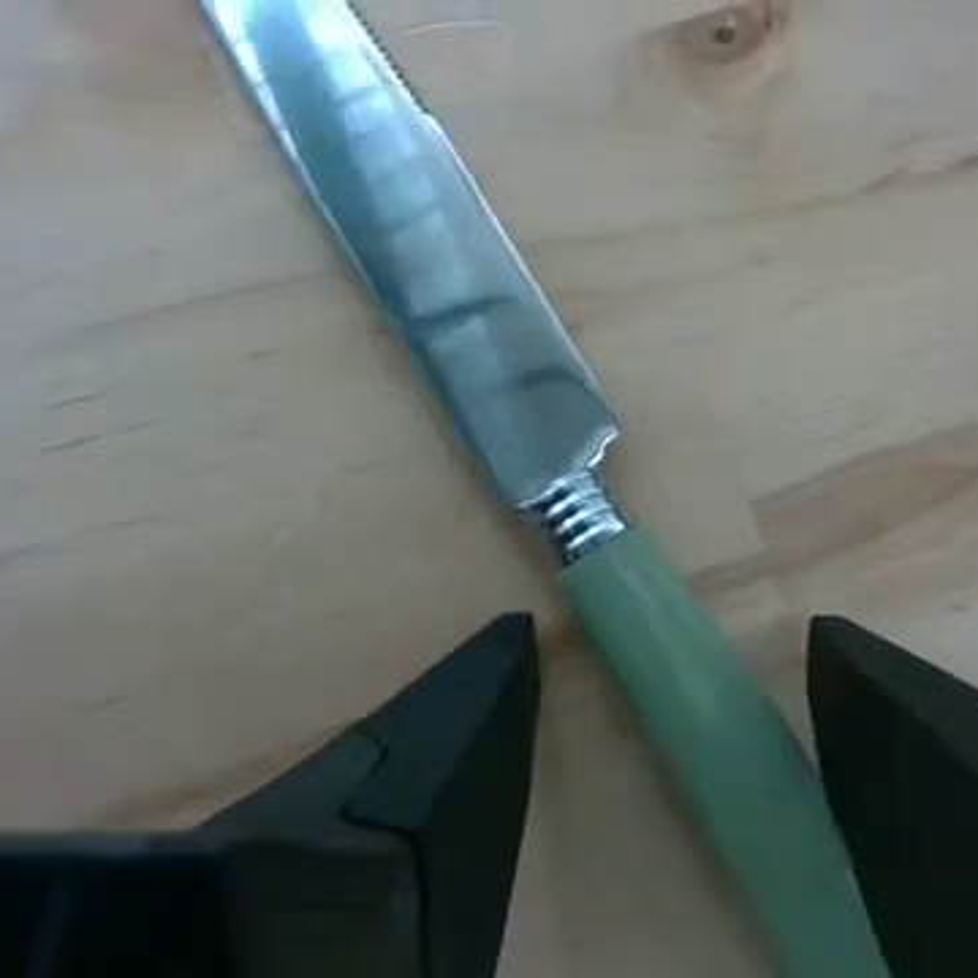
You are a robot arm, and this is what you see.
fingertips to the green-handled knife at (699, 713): 1.2 centimeters
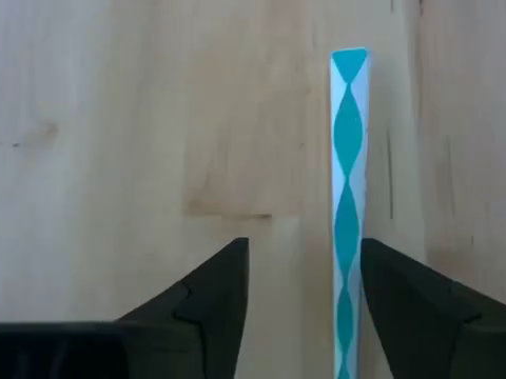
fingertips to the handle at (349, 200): 2.4 centimeters
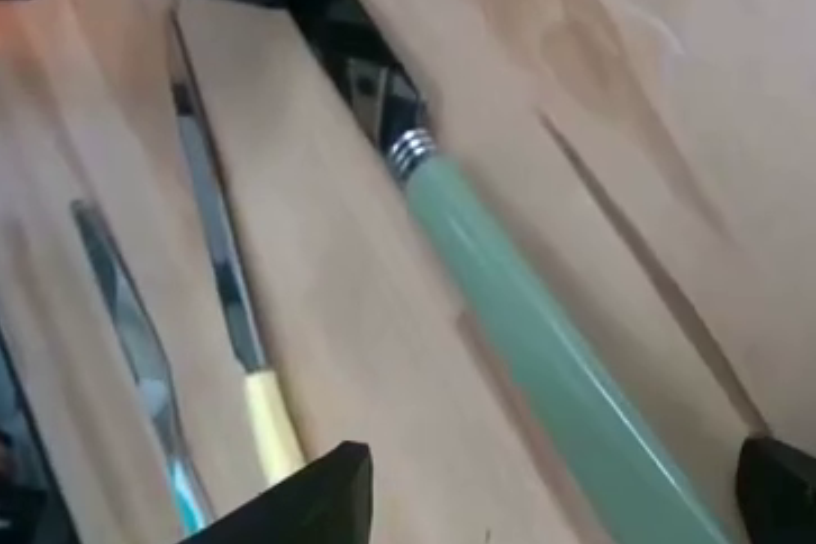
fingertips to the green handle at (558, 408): 1.1 centimeters
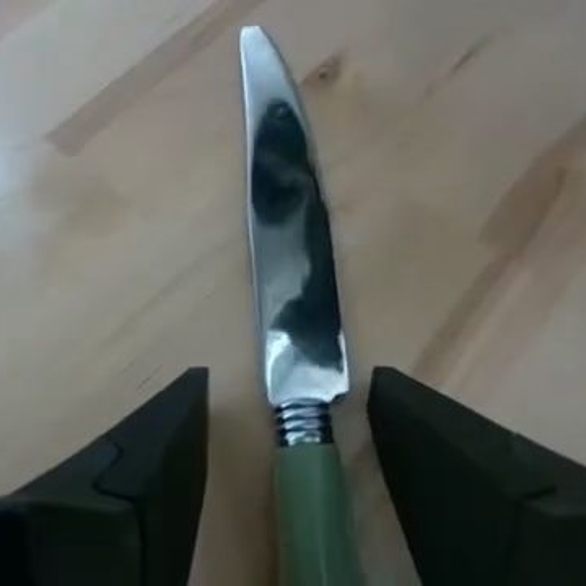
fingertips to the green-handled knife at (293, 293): 2.0 centimeters
